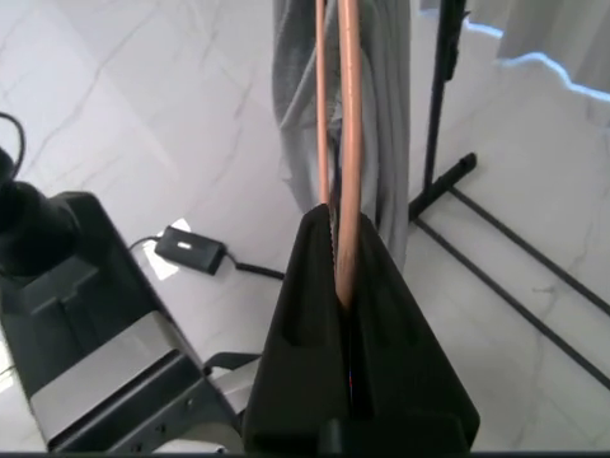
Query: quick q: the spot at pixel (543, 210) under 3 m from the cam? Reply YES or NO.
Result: YES
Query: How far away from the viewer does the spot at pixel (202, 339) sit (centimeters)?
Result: 113.0 cm
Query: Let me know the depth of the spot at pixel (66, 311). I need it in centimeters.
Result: 43.5 cm
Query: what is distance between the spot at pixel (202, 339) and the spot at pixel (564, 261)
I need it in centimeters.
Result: 98.4 cm
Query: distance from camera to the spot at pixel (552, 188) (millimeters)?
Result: 1164 mm
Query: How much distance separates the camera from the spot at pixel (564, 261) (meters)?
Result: 1.064 m
